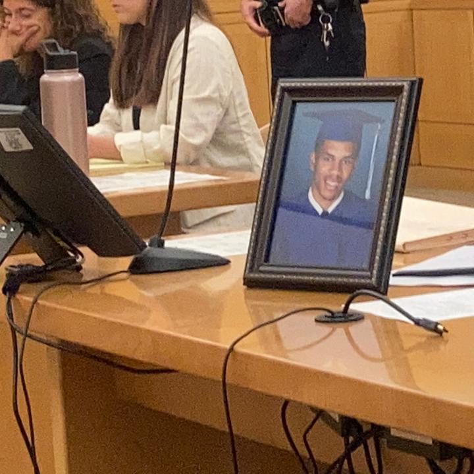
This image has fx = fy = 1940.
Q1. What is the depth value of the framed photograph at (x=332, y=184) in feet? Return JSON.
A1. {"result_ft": 8.5}

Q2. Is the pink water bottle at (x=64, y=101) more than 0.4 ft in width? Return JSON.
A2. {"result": false}

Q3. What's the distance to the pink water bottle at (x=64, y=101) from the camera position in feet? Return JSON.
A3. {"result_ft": 11.0}

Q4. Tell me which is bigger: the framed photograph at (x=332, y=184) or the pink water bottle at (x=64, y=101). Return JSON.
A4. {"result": "framed photograph"}

